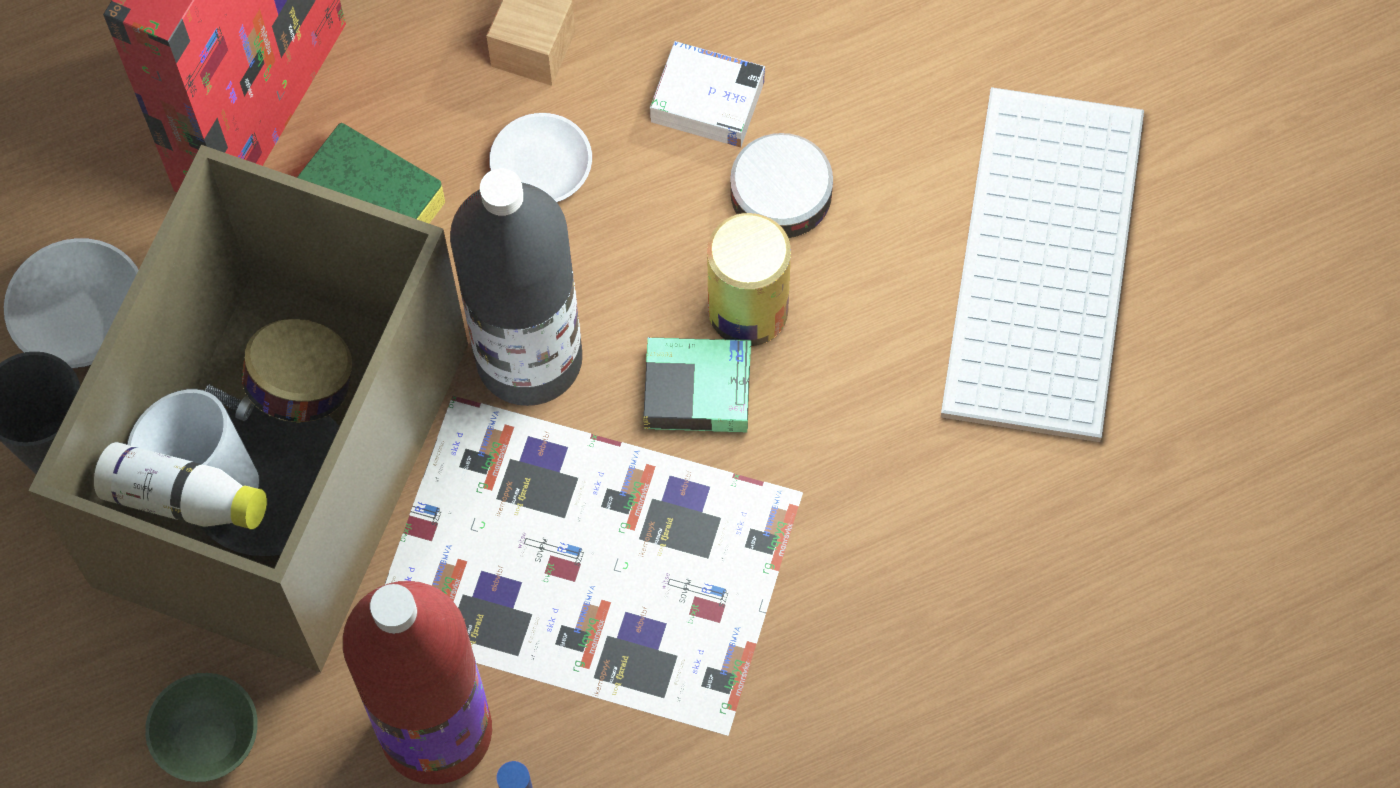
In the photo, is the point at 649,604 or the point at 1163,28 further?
the point at 1163,28

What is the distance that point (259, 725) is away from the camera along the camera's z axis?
225.7cm

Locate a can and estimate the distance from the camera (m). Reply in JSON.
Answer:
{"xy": [783, 182], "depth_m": 2.392}

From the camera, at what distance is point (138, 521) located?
6.851 feet

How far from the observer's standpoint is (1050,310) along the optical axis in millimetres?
2369

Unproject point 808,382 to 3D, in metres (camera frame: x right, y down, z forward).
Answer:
(0.089, -0.009, 2.362)

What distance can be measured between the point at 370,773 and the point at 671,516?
12.34 inches

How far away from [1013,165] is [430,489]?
1.824 ft

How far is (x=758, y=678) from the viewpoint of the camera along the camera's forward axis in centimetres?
226.7

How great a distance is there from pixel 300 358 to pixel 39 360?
202 millimetres

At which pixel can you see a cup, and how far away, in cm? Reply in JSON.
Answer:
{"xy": [34, 403], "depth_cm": 231.7}

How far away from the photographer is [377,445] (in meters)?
2.20

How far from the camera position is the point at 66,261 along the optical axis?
2.40 metres

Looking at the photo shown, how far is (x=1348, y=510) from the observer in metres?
2.31

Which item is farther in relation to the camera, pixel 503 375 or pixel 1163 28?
pixel 1163 28

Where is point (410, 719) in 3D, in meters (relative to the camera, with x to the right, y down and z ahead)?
(-0.207, 0.233, 2.068)

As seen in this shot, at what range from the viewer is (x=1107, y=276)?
2.38 meters

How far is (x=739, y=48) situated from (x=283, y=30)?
0.39 metres
